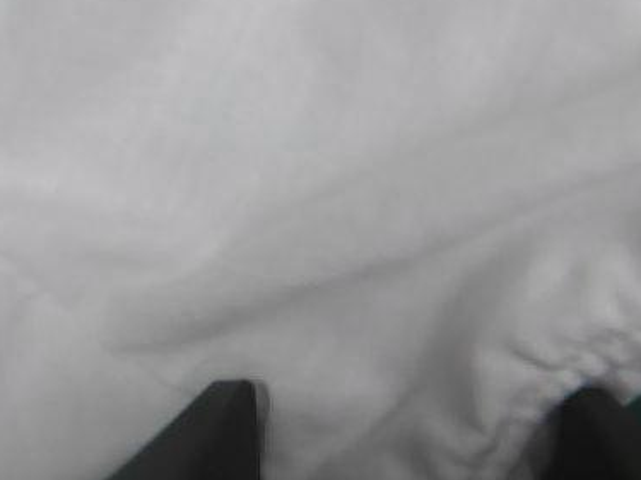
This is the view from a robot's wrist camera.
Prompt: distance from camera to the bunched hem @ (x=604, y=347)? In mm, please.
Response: 105 mm.

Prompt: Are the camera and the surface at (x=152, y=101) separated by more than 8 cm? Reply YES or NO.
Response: YES.

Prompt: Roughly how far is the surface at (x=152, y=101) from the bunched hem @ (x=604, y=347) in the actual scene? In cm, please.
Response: 7.0 cm.

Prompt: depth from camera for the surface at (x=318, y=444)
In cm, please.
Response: 12.2 cm.

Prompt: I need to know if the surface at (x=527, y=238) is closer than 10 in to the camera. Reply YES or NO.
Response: YES.

